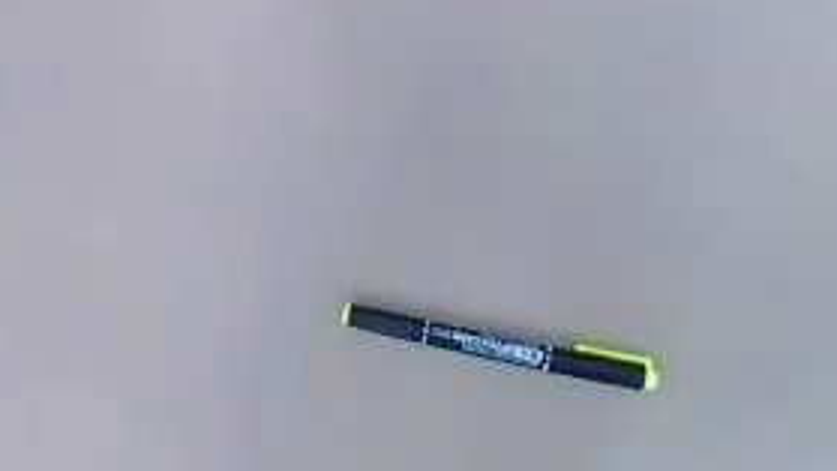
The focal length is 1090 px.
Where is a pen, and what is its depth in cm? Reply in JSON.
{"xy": [499, 349], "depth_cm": 44.4}
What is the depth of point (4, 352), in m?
0.462
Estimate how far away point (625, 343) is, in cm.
45.1
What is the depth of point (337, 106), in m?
0.423
